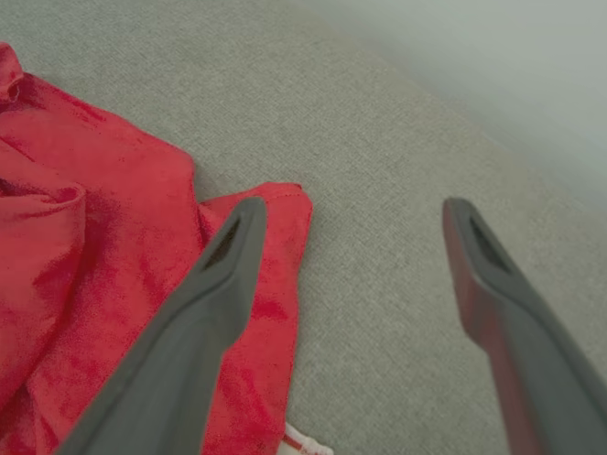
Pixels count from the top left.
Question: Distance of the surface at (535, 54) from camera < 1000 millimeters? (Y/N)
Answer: Y

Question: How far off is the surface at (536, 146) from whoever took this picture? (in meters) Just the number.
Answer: 0.470

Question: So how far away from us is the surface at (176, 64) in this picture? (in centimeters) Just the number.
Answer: 32.6

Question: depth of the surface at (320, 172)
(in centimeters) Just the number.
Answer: 29.4

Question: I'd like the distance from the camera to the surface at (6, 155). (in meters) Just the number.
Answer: 0.249

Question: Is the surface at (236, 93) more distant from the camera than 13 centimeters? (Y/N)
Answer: Y

